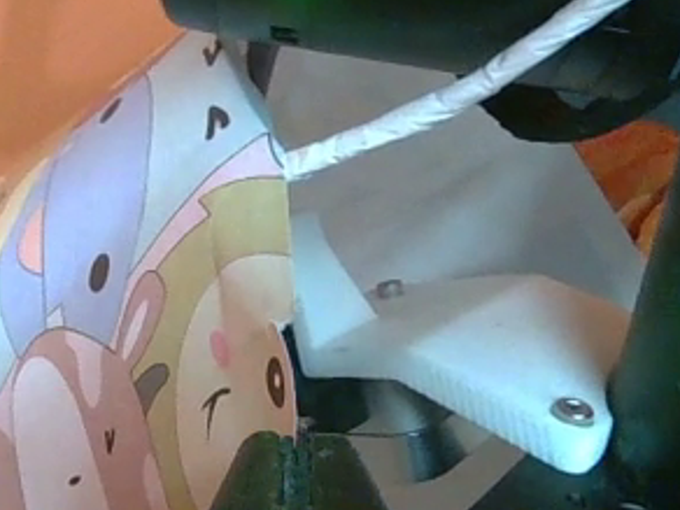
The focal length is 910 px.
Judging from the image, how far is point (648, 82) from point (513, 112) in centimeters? approx. 2.0 cm
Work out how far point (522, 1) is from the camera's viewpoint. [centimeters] approx. 8.9 cm
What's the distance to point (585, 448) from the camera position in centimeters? approx. 13.1 cm
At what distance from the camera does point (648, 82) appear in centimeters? approx. 9.7 cm
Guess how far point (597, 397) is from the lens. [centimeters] approx. 13.6 cm
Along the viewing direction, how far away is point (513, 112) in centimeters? approx. 11.3 cm
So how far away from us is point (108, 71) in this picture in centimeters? approx. 53.6 cm
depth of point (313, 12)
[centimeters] approx. 9.4 cm
